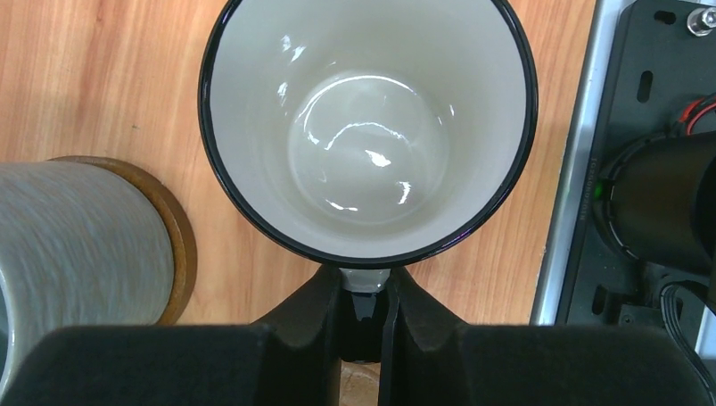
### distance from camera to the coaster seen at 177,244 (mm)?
199 millimeters

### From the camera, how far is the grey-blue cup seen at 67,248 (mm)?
137 millimeters

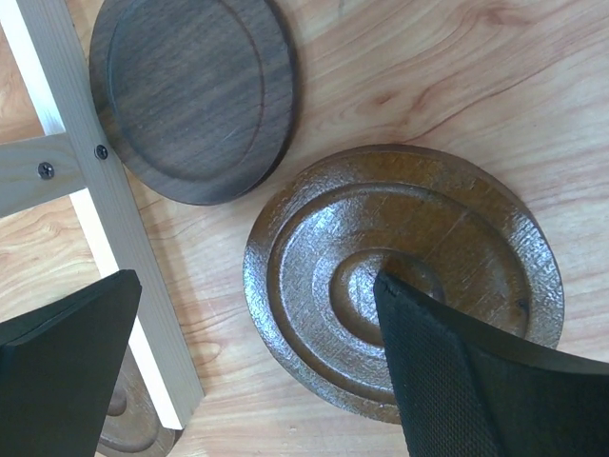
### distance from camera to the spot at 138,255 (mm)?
180 millimeters

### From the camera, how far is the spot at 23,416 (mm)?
77 millimeters

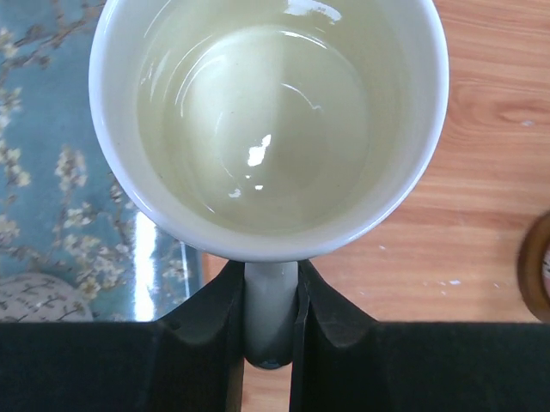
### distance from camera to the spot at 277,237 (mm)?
100 millimeters

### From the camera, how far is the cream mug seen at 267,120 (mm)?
139 millimeters

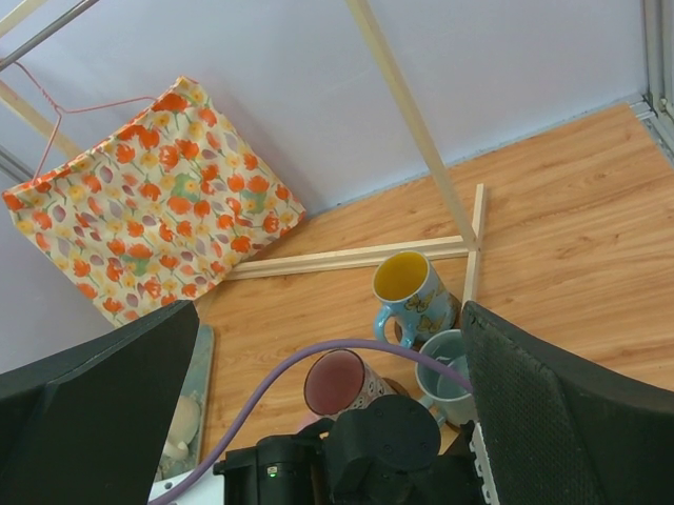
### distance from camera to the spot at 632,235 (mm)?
612 millimeters

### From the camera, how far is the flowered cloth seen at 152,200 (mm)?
829 millimeters

